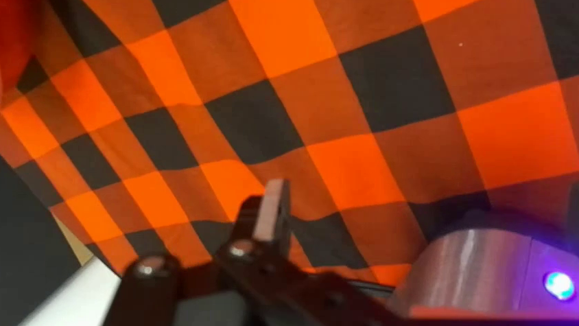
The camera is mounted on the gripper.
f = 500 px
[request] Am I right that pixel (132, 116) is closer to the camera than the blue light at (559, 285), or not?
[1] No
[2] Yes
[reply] 1
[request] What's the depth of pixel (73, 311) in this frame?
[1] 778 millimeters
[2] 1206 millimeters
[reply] 1
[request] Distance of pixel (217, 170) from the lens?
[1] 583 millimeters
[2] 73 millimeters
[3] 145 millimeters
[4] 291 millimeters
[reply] 4
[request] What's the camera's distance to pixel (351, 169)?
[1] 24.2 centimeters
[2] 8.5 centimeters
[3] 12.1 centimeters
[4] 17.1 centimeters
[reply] 1
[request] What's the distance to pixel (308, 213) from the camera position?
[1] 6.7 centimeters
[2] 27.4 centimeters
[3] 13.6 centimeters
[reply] 2
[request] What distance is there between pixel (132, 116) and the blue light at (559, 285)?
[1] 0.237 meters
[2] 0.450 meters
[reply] 1
